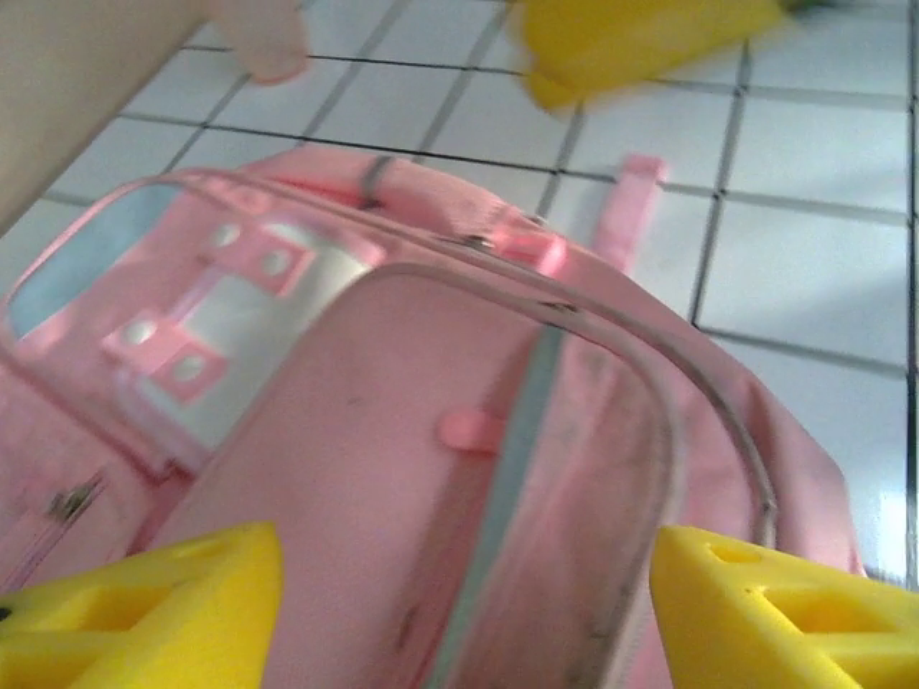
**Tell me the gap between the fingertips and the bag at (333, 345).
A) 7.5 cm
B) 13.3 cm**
B)

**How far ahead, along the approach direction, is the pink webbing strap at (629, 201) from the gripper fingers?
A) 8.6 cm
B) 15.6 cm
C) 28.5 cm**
C)

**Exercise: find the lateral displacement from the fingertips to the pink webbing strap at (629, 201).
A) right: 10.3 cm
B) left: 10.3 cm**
A)

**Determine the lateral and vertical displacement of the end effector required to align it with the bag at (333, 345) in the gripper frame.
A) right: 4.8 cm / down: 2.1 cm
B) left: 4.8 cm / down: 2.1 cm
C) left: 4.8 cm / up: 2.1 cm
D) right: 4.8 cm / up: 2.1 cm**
B)

